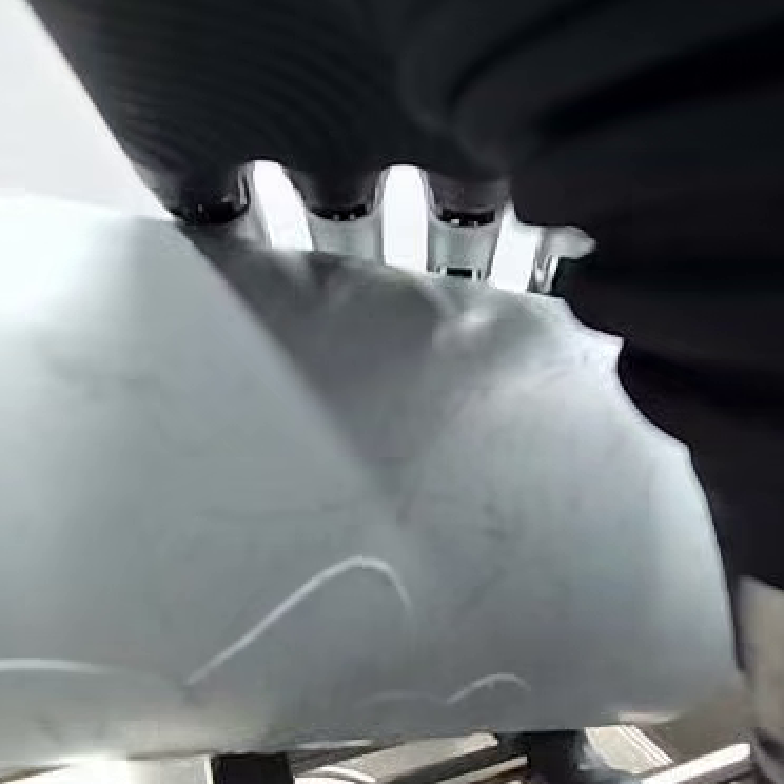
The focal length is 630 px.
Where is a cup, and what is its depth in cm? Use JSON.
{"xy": [241, 487], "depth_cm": 7.8}
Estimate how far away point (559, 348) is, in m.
0.097
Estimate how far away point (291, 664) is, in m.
0.082
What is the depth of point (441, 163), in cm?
7.9
